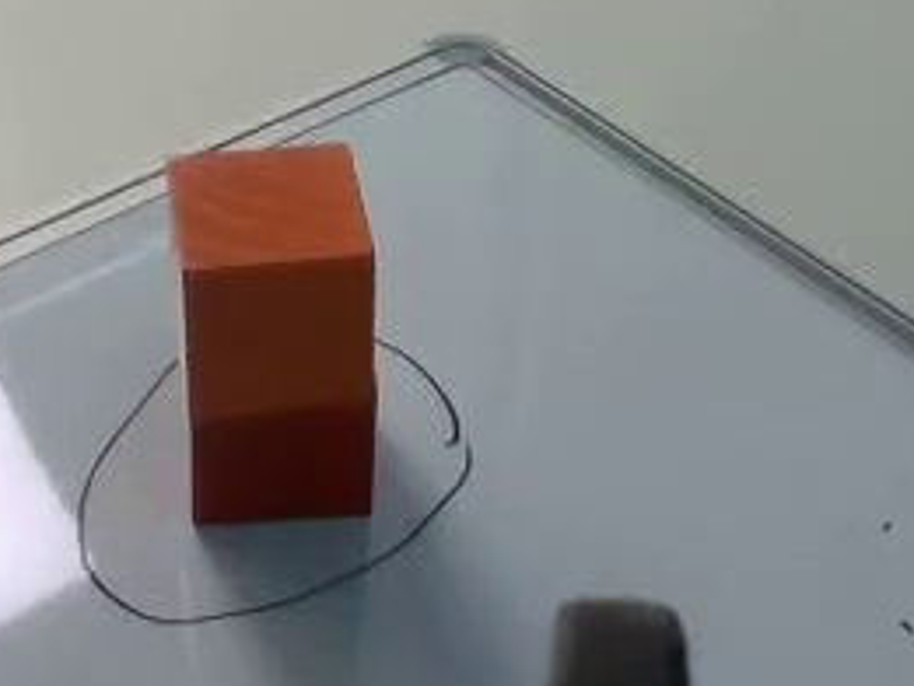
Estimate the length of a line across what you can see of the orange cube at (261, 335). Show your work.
Real size ≈ 4.8 cm
Edge pixels: (186, 340), (372, 328)
Size in the image = √((372 - 186)² + (340 - 328)²) = 186 px
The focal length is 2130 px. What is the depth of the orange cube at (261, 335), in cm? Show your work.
Depth = focal length × real size / size in the image = 2130 × 4.8 / 186 = 55.0 cm
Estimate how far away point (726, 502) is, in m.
0.623
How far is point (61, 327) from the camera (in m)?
0.661
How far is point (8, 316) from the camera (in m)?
0.664
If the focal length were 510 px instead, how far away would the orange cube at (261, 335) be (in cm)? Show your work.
Depth = focal length × real size / size in the image = 510 × 4.8 / 186 = 13.2 cm
